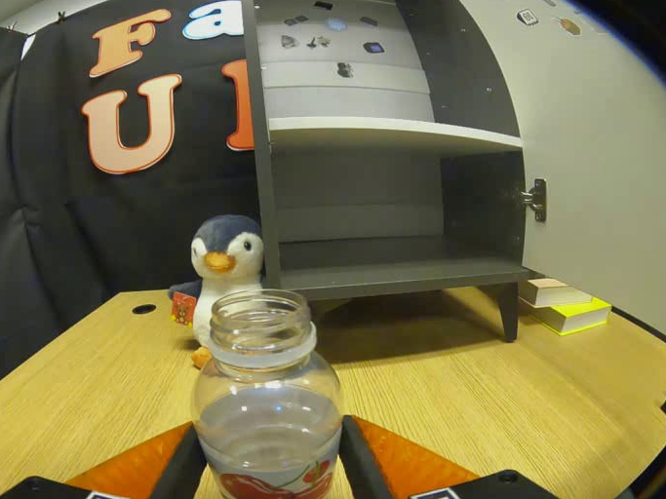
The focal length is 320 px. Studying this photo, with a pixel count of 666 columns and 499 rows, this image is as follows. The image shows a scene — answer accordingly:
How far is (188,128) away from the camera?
0.703 meters

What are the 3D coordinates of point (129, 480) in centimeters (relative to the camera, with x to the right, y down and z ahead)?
(-6.7, 9.2, 6.2)

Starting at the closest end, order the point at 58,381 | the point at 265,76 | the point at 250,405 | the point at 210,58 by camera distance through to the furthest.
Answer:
the point at 250,405 → the point at 58,381 → the point at 265,76 → the point at 210,58

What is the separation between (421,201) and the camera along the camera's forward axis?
0.610 metres

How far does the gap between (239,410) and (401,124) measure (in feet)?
1.115

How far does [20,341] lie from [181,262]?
60.9 cm

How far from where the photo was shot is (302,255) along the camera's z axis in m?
0.482

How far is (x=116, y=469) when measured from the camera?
0.217 ft

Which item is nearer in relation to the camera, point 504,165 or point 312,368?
point 312,368

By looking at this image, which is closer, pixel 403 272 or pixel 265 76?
pixel 403 272

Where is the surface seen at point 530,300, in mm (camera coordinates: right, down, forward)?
(342, 81, 446)

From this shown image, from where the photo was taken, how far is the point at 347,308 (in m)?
0.593

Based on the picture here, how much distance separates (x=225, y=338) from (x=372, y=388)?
0.314m

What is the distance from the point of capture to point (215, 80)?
696 mm

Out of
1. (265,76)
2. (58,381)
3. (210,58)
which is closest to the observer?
(58,381)

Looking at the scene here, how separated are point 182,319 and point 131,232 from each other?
480 millimetres

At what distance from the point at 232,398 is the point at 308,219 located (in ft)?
1.634

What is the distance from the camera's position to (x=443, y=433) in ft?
0.854

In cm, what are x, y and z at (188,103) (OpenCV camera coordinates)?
(-35.5, -46.3, 69.2)

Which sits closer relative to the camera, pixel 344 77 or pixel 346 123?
pixel 346 123

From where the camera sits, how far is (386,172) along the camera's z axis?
0.588 meters

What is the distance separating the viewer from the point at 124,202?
70.6 cm

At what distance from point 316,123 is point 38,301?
979mm
